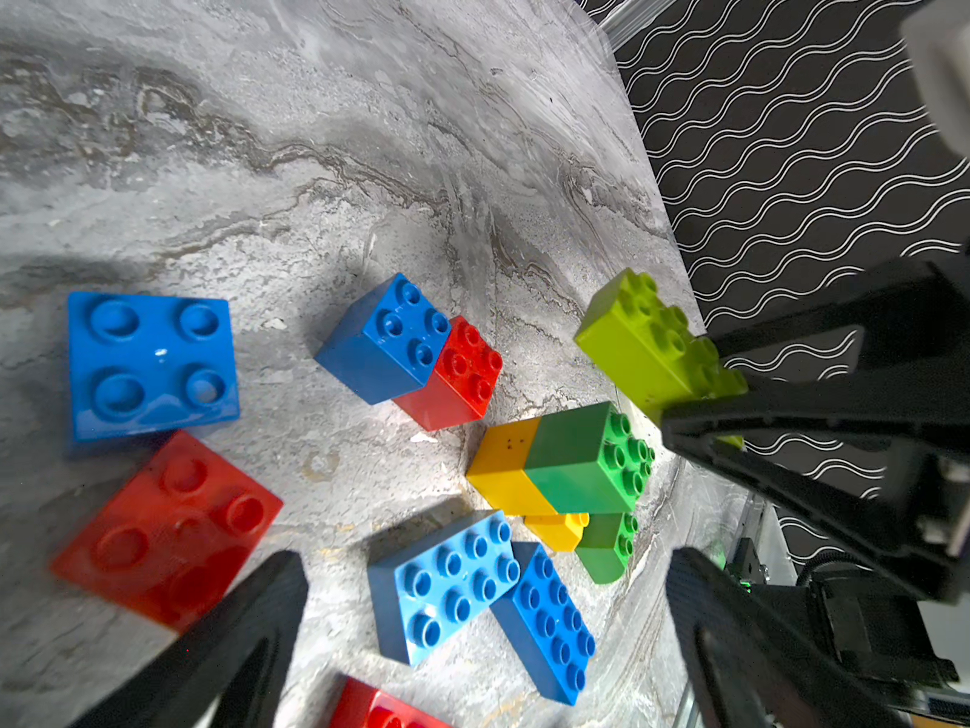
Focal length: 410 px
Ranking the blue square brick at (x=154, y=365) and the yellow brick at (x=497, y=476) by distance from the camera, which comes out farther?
Looking at the blue square brick at (x=154, y=365) and the yellow brick at (x=497, y=476), the one further back is the yellow brick.
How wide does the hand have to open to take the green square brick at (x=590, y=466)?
The green square brick at (x=590, y=466) has a width of 5.7 cm.
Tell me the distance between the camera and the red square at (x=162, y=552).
Measured from the camera, the red square at (x=162, y=552) is 8.9 cm away.
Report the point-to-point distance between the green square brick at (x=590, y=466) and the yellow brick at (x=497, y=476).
As the crow flies, the green square brick at (x=590, y=466) to the yellow brick at (x=497, y=476) is 5.1 cm.
